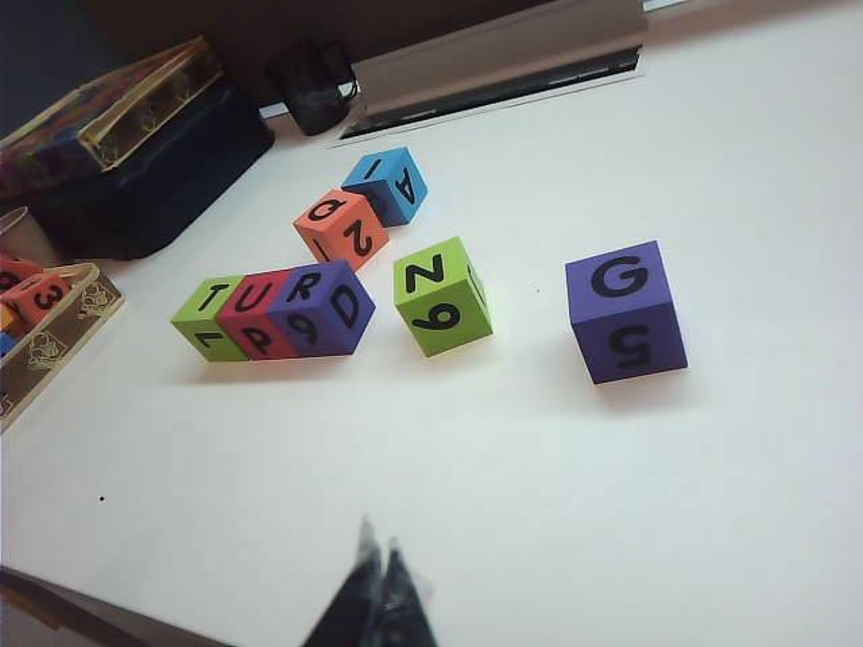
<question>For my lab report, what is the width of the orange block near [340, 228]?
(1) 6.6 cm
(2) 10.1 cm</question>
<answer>(1)</answer>
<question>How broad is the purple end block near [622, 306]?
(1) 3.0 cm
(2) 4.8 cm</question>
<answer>(2)</answer>
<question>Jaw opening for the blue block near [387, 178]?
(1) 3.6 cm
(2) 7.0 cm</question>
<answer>(2)</answer>
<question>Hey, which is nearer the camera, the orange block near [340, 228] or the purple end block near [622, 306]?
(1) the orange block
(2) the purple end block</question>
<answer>(2)</answer>
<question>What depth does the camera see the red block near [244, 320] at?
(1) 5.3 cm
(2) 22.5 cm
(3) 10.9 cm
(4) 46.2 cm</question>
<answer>(4)</answer>
